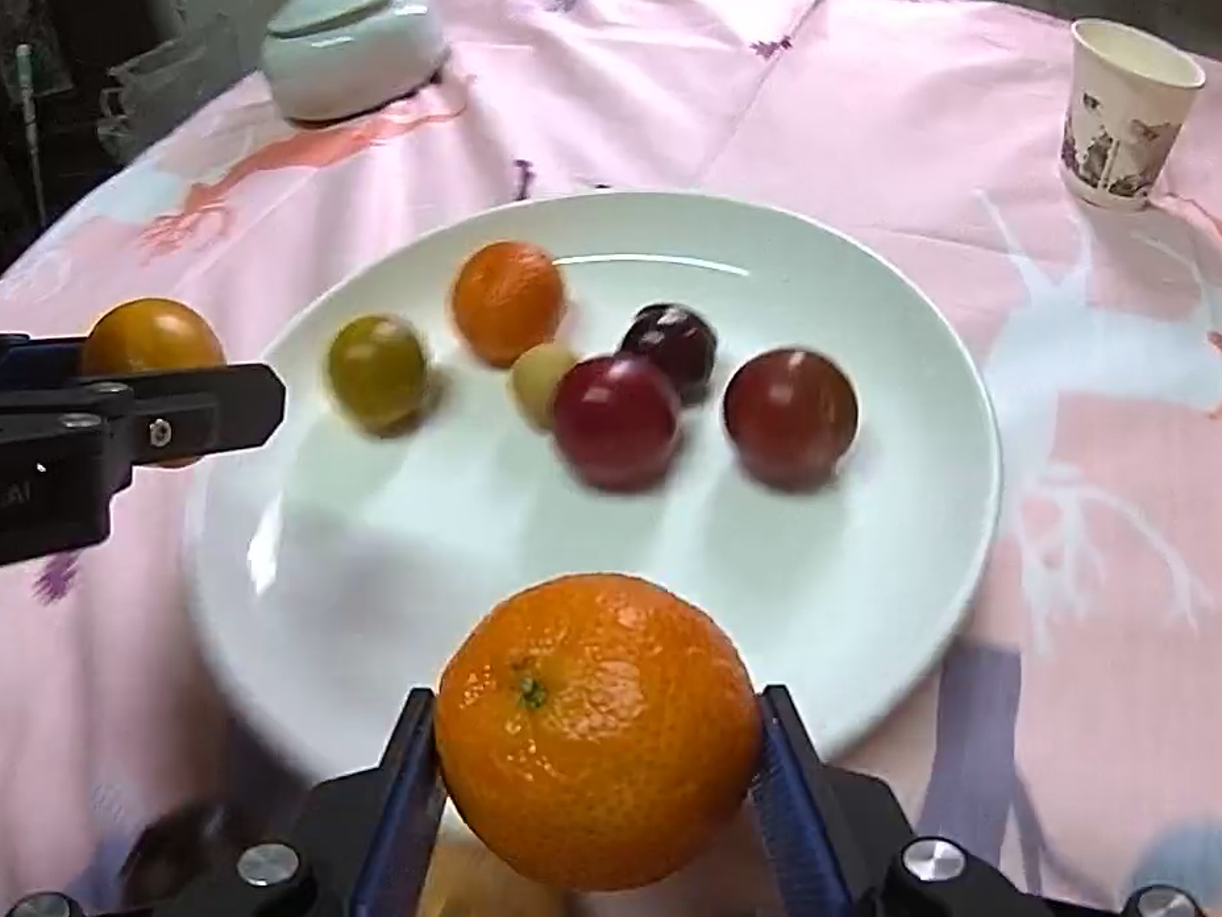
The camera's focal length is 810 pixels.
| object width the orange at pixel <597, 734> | 44 millimetres |
